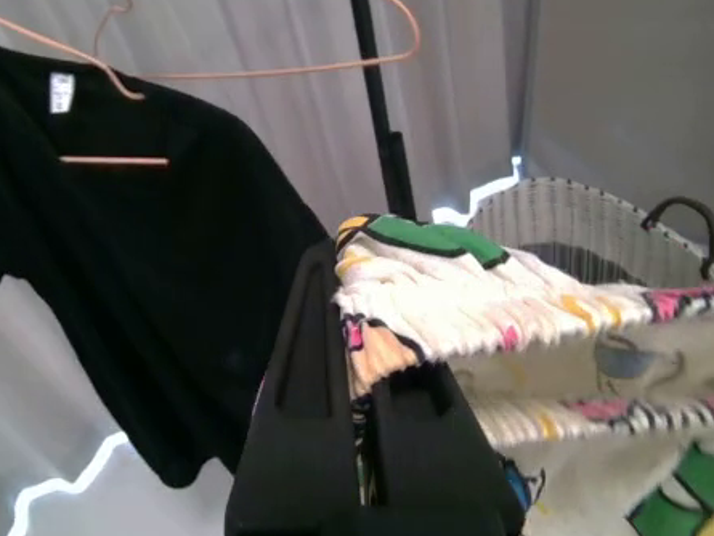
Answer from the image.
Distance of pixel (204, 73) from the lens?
1.047m

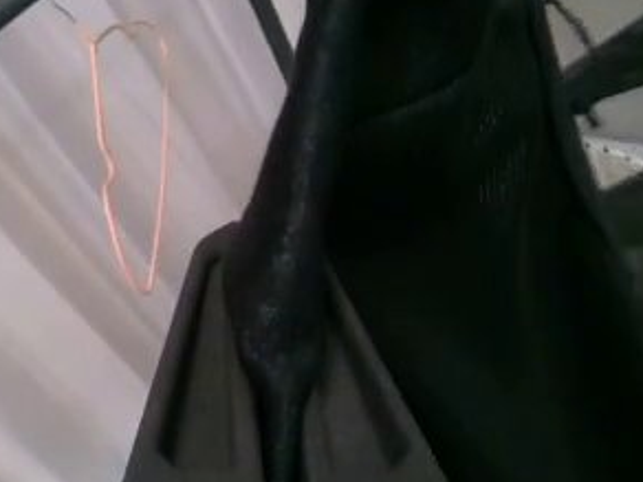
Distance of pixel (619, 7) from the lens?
1.650m

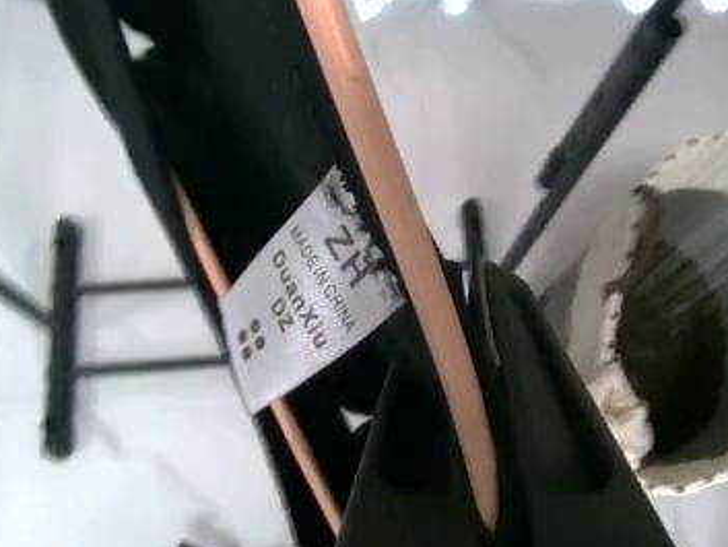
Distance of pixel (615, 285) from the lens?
0.735m

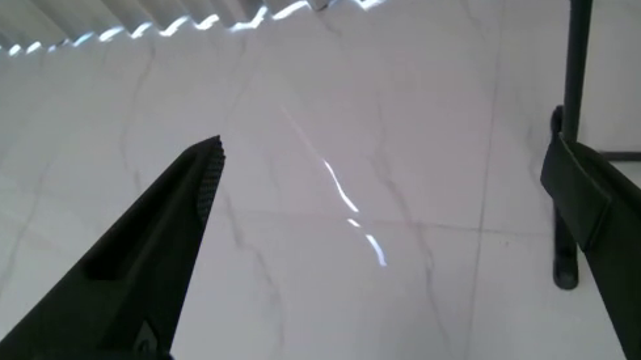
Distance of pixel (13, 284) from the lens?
1.268m

